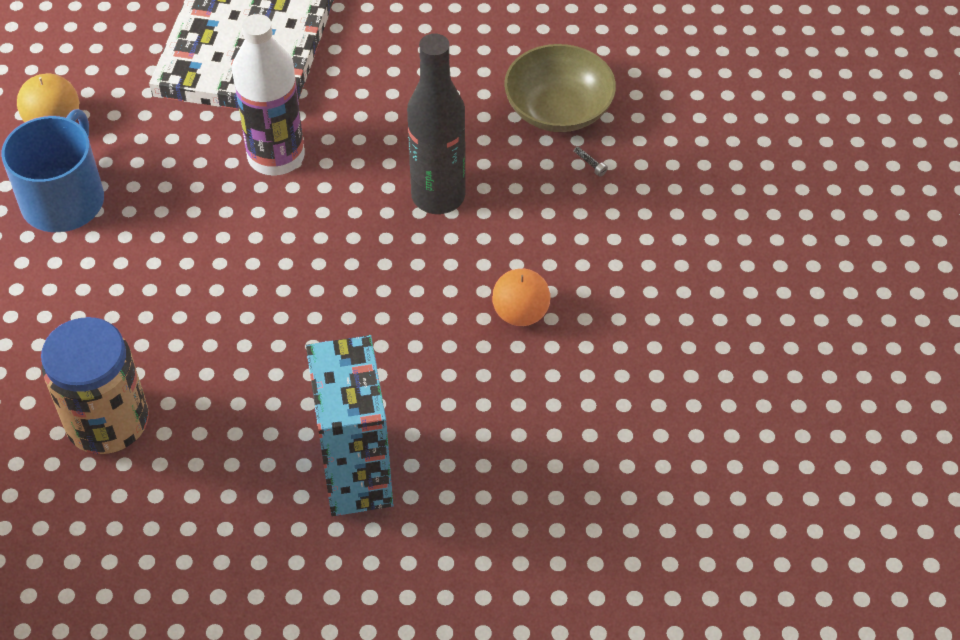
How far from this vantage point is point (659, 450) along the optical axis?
5.238ft

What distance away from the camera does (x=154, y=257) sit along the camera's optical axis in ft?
5.681

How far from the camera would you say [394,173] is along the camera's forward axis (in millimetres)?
1800

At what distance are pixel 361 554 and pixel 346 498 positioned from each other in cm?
5.5

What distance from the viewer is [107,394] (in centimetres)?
150.9

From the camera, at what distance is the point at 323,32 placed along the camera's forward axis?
1926 mm

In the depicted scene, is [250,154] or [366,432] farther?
[250,154]

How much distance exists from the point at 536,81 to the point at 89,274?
1.819 feet

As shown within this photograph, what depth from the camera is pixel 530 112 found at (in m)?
1.847

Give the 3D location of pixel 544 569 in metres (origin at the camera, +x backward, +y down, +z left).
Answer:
(-1.521, 0.236, -0.061)

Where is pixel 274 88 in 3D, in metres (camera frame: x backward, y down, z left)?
(-1.688, -0.242, 0.215)

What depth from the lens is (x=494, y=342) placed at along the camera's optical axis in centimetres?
167.0

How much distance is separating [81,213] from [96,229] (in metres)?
0.024

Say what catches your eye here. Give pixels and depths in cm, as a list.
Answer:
- mug (51, 158): 178.2 cm

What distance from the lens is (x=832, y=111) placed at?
73.09 inches

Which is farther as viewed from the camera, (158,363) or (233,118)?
(233,118)

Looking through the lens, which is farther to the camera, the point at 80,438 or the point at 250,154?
the point at 250,154

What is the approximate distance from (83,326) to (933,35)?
106.0 cm
